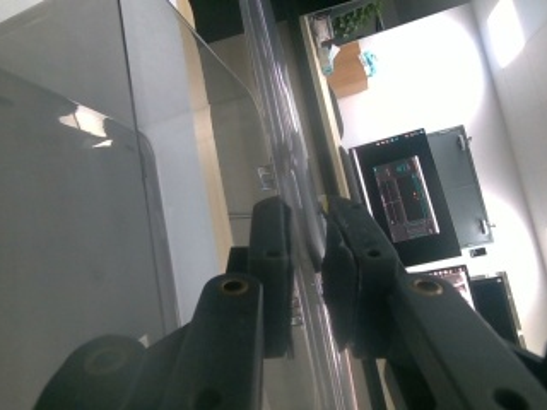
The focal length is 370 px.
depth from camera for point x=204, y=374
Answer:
5.1 cm
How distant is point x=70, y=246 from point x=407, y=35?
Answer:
453.7 cm
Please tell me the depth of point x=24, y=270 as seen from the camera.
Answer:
17.9 cm
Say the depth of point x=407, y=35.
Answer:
402.6 cm
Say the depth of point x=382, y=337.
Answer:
8.1 cm
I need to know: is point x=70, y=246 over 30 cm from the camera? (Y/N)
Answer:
N
